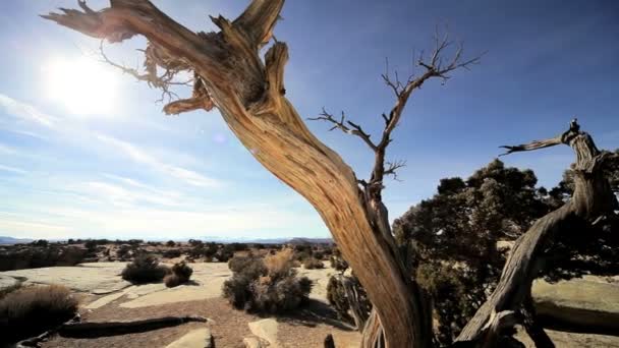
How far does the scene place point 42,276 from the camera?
12.5m

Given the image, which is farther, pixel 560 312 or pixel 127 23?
pixel 560 312

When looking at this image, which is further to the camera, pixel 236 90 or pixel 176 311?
pixel 176 311

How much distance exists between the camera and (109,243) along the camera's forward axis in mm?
41875

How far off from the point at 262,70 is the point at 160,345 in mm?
6874

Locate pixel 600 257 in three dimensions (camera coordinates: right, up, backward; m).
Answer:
(6.19, -1.79, -5.87)

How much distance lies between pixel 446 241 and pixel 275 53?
22.9 ft

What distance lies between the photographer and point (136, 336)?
6812mm

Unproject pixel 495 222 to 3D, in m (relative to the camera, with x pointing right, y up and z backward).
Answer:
(4.37, -1.14, -6.48)

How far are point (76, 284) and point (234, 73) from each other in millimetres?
14339

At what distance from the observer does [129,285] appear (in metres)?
13.1

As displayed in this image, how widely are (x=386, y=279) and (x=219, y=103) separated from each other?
5.98 ft

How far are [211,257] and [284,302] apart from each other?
18802 millimetres

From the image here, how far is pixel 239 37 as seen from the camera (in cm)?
200

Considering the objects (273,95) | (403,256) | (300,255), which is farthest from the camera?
(300,255)

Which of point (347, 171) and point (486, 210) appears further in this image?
point (486, 210)

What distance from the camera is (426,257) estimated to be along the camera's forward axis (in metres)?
7.70

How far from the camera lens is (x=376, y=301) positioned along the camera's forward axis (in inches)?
84.9

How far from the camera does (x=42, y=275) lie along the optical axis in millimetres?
12766

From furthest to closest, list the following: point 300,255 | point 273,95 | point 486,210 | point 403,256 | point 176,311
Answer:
point 300,255 → point 176,311 → point 486,210 → point 403,256 → point 273,95

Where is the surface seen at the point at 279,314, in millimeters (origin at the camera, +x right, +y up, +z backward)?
(-953, -4476, -8742)

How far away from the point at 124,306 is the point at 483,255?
432 inches

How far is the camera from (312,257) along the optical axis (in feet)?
75.1
